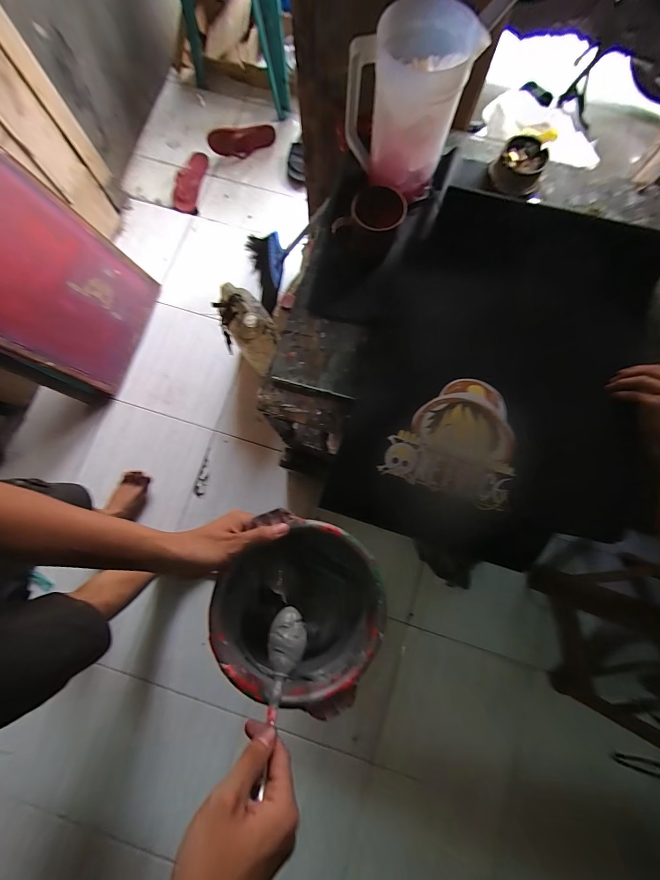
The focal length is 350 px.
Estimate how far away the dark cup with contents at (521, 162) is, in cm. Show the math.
Edges: (537, 138), (497, 192)
Physical size: about 12.3 cm
Apparent size = sqrt((537 - 497)^2 + (192 - 138)^2) = 67 px
Distance from the camera = focal length * physical size / apparent size = 350 * 12.3 / 67 = 64.3 cm
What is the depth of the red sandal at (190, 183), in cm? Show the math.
Edges: (197, 152), (182, 213)
Physical size: about 26.0 cm
Apparent size = sqrt((197 - 182)^2 + (213 - 152)^2) = 63 px
Distance from the camera = focal length * physical size / apparent size = 350 * 26.0 / 63 = 144.4 cm
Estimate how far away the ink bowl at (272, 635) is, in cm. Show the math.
Edges: (277, 511), (277, 710)
Physical size: about 24.6 cm
Apparent size = 710 - 511 = 199 px
Distance from the camera = focal length * physical size / apparent size = 350 * 24.6 / 199 = 43.3 cm
